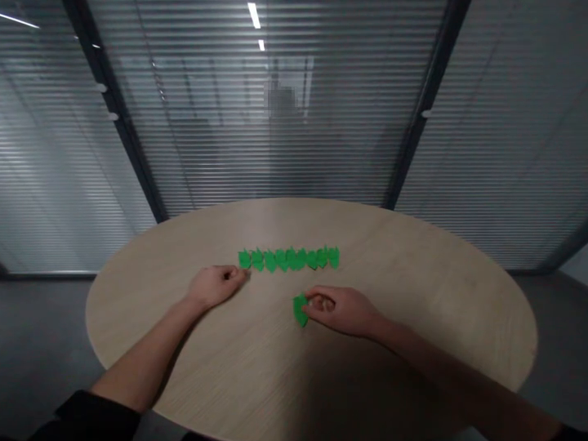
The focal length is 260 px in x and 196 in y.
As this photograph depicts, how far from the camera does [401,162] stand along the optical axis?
118.0 cm

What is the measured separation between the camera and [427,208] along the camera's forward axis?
1290mm

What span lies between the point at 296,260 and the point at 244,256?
0.112 meters

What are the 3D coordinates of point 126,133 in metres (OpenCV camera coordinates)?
(-0.647, -0.443, 1.001)

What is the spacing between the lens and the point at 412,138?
1107mm

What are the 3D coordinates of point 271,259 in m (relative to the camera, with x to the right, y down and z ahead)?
(-0.051, 0.115, 0.542)

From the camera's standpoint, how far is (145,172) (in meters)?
1.108

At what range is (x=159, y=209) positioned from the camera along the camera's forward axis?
3.929 ft

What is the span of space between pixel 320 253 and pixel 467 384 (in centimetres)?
35.5

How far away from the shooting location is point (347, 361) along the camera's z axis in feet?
1.005

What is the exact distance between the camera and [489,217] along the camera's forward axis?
1414 mm

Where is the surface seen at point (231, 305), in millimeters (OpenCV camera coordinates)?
(-107, 193, 407)

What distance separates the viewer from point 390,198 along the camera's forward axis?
129.5 centimetres

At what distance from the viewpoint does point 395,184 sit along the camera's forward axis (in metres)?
1.229

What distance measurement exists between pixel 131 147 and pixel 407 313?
3.905 feet
